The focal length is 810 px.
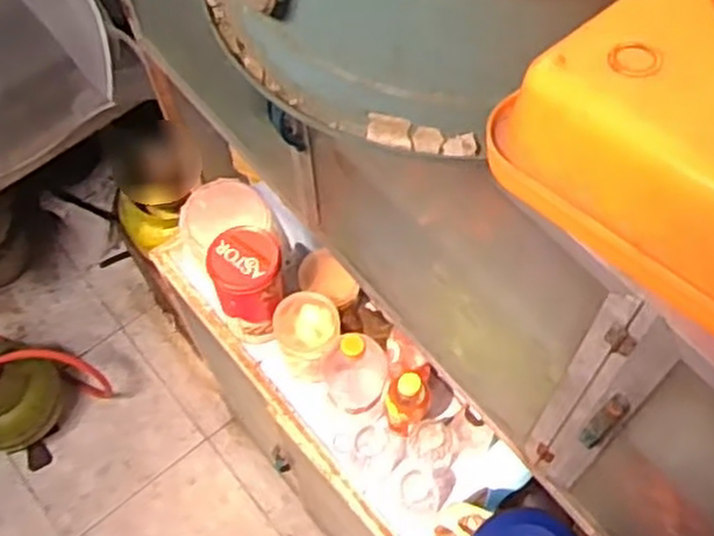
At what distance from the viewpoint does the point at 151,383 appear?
6.790ft

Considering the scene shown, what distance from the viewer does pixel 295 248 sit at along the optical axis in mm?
1285

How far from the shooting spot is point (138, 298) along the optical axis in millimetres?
2275

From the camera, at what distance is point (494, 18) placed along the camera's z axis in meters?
0.393

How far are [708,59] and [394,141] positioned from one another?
6.60 inches

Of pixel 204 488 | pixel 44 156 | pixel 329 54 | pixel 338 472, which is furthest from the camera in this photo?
pixel 204 488

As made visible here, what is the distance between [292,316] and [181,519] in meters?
1.050

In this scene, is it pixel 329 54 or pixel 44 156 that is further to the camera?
pixel 44 156

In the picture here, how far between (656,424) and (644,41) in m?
0.254

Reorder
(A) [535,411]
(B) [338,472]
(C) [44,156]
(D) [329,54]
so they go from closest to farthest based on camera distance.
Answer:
(D) [329,54], (A) [535,411], (B) [338,472], (C) [44,156]

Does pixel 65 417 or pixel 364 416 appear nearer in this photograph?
pixel 364 416

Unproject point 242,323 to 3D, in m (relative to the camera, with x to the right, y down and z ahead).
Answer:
(-0.171, 0.084, 1.225)

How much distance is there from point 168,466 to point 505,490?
4.018 ft

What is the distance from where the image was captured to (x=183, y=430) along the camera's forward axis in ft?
6.923

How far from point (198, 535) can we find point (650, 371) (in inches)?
67.20

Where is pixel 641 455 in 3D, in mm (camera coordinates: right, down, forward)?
(191, 126, 538)

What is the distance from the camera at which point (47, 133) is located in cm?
181.7

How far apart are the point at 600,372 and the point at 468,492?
65.5 centimetres

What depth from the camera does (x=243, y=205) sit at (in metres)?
1.239

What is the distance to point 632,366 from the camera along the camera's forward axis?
48.1cm

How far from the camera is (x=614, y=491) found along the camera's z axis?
0.615 meters

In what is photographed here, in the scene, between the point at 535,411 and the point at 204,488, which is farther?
the point at 204,488

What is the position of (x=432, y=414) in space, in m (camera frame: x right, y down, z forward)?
(0.108, 0.211, 1.161)
